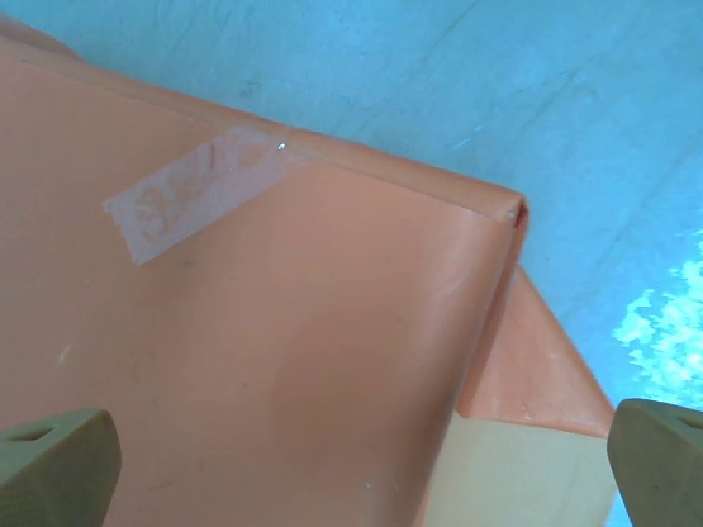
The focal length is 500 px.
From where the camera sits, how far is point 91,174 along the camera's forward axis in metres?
0.12

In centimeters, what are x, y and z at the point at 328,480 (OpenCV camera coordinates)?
(-0.5, 5.1, 11.7)

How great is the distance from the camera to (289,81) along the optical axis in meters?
0.19

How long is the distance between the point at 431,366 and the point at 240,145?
67 millimetres

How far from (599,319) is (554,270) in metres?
0.02

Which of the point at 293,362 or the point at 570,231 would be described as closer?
the point at 293,362

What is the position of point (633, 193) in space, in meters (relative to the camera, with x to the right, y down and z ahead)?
(0.097, -0.024, 0.166)

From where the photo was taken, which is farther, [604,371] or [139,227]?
[604,371]

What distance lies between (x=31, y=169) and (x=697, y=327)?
208 millimetres

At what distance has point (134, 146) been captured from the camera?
0.12 meters

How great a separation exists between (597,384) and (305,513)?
0.11 metres

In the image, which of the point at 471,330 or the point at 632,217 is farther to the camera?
the point at 632,217

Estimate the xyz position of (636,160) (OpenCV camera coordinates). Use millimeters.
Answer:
(97, -35, 165)

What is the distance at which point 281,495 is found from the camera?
0.391 ft

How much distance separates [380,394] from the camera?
11.3cm

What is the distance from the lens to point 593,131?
0.550 ft

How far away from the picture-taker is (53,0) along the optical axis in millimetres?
207

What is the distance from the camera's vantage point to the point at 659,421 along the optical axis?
0.08 m

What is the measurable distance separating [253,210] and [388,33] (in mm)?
104

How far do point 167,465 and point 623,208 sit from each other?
161mm

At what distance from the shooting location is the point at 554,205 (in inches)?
6.76
